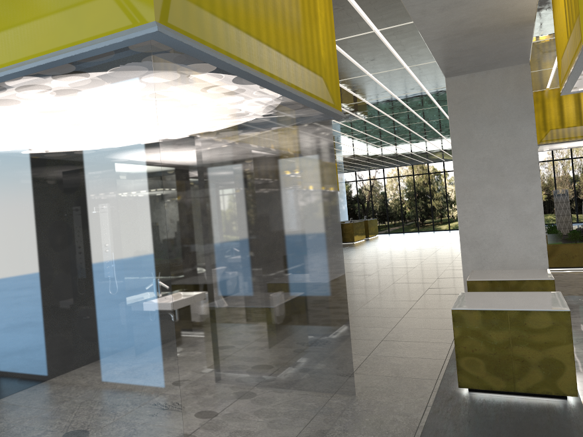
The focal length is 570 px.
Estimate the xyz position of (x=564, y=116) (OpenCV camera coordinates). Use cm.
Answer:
(842, -328, 2062)

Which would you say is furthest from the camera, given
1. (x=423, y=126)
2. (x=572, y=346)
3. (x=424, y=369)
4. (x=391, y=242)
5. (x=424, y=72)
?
(x=391, y=242)

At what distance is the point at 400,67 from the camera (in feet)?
48.4

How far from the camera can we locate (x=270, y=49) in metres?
5.73

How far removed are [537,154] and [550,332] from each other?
21.6ft

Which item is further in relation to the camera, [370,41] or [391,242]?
[391,242]

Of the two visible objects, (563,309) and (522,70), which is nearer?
(563,309)

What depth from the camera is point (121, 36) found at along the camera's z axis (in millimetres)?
3705

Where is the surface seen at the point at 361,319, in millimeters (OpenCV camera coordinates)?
(1514, 2336, 13840)

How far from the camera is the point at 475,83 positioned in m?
13.8

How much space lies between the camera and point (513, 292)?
9.32 meters

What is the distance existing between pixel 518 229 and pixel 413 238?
31.7 meters

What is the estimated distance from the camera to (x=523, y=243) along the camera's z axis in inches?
538

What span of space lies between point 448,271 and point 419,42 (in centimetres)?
1165

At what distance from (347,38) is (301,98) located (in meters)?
5.58

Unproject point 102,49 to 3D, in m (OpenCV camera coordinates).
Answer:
(-1.31, -1.20, 3.80)

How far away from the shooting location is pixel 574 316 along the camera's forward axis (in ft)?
43.6

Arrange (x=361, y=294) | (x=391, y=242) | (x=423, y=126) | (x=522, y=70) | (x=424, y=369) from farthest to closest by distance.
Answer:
(x=391, y=242) → (x=423, y=126) → (x=361, y=294) → (x=522, y=70) → (x=424, y=369)

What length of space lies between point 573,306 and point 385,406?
8.34m

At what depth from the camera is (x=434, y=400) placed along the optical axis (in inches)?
317

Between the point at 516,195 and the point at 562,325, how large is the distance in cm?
627

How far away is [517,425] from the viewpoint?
7.15 m

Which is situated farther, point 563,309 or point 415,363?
point 415,363
